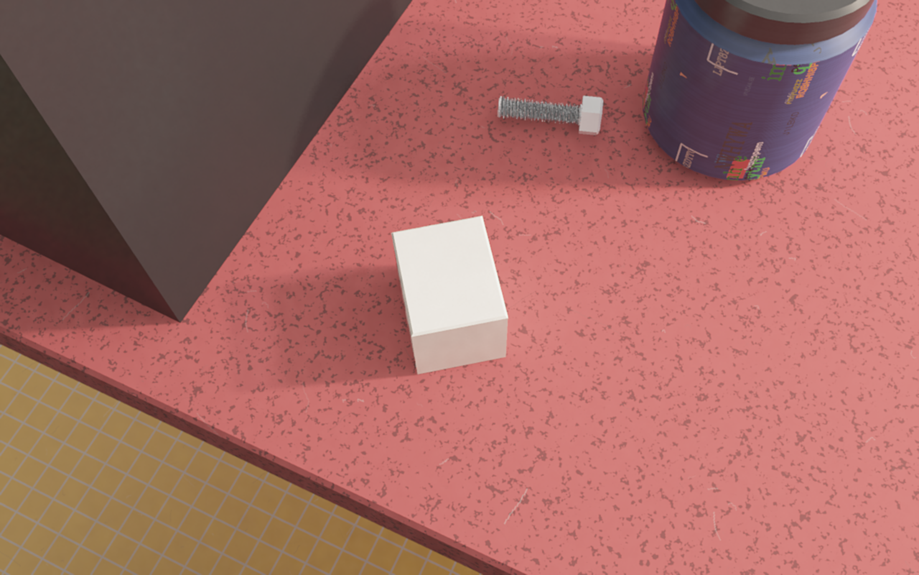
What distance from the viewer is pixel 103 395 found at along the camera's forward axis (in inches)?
45.37

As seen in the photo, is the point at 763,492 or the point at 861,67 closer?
the point at 763,492

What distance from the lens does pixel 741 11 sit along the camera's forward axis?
0.324 m

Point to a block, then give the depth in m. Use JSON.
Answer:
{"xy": [451, 295], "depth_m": 0.340}

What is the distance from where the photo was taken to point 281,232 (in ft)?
1.308

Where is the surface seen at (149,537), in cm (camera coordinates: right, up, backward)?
(-36.2, -29.2, -106.7)

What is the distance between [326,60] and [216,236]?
3.66 inches

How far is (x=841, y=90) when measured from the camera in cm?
42.8

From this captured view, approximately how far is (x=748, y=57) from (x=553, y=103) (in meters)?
0.101

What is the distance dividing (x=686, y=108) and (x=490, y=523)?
0.605 feet

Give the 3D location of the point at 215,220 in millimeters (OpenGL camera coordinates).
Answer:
(-99, 27, -371)

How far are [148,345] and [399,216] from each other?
0.118 metres

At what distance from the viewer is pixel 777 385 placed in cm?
36.0

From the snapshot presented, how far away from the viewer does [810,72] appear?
1.114 feet

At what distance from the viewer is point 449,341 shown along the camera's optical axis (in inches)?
13.54

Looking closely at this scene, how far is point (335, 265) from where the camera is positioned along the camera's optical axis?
39.0cm

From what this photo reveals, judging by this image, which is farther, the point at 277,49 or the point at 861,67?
the point at 861,67

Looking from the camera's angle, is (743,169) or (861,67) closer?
(743,169)
